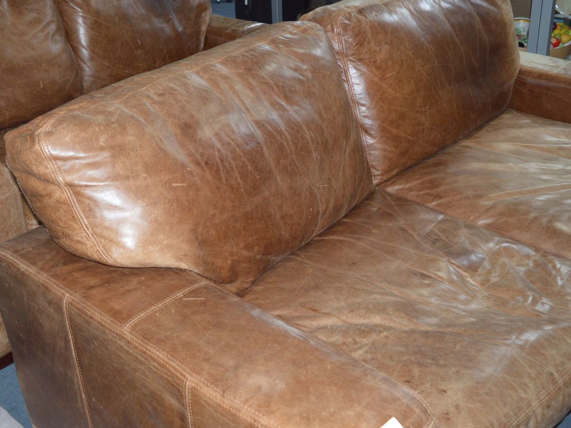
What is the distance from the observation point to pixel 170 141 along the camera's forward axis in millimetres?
1169

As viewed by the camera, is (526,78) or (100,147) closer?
(100,147)

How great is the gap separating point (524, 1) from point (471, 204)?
8.16 feet

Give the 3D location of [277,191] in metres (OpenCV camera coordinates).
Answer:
(-0.02, -0.05, 1.34)

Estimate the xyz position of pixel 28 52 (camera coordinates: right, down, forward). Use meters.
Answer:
(-0.84, -0.52, 2.14)

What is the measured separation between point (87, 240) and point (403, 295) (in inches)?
24.7

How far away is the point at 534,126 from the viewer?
6.78 feet

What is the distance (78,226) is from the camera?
1098mm

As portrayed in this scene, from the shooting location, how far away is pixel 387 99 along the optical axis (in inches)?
67.4

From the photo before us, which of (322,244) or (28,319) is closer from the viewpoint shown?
(28,319)

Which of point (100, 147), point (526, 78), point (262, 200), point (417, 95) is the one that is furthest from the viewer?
point (526, 78)

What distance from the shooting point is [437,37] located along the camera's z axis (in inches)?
72.4

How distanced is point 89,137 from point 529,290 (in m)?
0.91

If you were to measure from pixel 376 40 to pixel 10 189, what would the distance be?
3.28 ft

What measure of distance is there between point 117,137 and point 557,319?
2.89 ft

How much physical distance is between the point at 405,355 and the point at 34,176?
70 cm

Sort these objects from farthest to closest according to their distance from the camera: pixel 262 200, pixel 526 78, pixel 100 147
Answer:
pixel 526 78 → pixel 262 200 → pixel 100 147

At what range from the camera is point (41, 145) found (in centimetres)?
106

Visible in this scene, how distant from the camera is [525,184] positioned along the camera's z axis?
5.68 ft

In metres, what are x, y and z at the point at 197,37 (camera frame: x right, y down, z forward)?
(-0.35, -0.71, 2.66)

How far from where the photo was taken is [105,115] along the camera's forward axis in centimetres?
112

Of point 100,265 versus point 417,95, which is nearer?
point 100,265

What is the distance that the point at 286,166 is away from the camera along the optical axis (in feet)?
4.45
